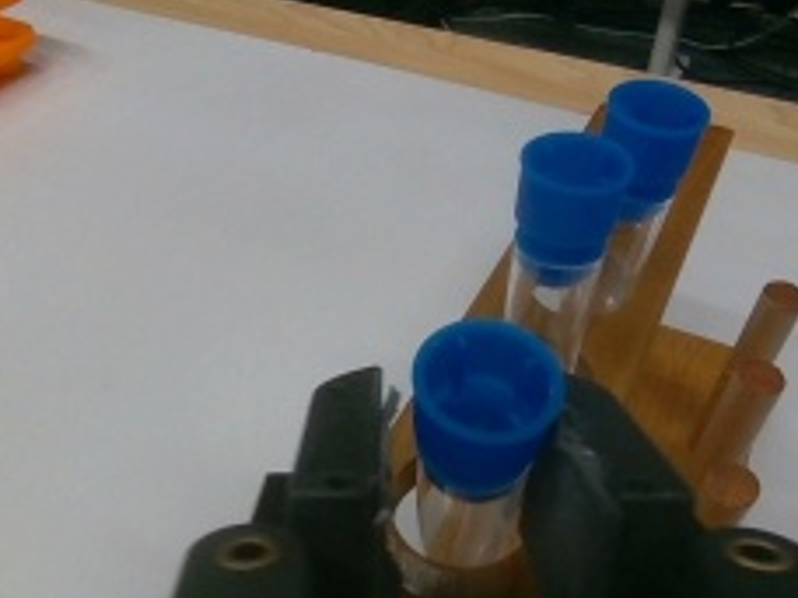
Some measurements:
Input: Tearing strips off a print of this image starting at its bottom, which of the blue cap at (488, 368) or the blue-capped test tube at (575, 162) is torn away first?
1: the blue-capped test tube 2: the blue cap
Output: 2
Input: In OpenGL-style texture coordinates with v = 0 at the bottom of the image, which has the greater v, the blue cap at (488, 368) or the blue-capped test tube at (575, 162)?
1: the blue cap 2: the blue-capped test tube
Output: 2
